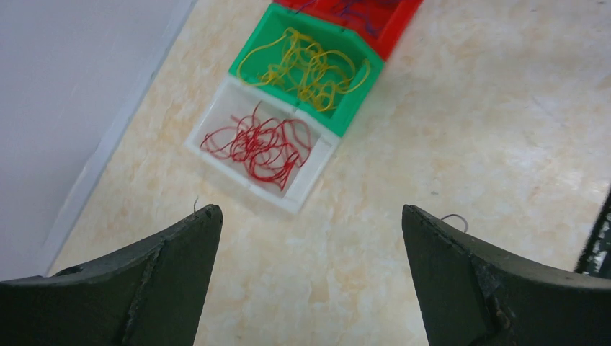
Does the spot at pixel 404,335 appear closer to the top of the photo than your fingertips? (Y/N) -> N
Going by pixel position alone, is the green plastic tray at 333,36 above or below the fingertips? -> above
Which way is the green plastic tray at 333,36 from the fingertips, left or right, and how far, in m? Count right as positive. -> +0.030
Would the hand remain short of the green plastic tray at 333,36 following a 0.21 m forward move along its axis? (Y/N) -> Y
